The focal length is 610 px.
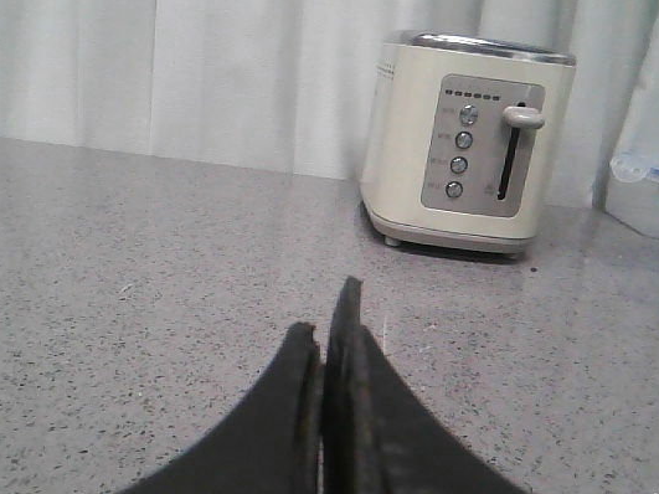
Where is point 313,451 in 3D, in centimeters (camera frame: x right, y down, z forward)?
(-0.2, 2.5, 7.5)

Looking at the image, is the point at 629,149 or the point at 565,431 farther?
the point at 629,149

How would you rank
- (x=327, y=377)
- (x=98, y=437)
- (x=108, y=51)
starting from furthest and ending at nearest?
(x=108, y=51)
(x=98, y=437)
(x=327, y=377)

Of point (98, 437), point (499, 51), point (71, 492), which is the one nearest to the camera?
point (71, 492)

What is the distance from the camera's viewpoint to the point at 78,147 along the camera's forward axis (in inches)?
29.66

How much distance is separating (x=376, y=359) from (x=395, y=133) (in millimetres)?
424

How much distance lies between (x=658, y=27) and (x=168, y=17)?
56.1cm

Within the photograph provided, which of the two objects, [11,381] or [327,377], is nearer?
[327,377]

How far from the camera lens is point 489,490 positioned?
0.210 ft

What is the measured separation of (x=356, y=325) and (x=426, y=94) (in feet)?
1.296

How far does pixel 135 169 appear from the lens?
2.265ft

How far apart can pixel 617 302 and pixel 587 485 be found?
0.801 feet

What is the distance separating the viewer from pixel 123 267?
0.427 meters

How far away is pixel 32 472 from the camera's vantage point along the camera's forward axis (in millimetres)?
236

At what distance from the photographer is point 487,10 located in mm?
714

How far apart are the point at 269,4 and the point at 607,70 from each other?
39.6 cm

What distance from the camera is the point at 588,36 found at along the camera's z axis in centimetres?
69.1

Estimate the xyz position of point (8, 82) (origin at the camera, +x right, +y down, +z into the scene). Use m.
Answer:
(-0.376, -0.193, 0.722)

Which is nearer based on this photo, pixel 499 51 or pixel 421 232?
pixel 499 51

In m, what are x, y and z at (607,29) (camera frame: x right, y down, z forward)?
(0.314, -0.246, 0.689)

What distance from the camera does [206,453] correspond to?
69 mm

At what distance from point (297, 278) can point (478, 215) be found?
166 mm

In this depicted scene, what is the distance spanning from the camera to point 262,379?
9.0 cm
